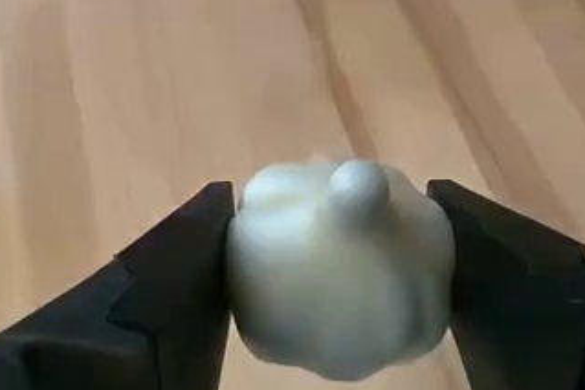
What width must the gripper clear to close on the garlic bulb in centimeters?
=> 3.4 centimeters.
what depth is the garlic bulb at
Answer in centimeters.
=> 8.3 centimeters.
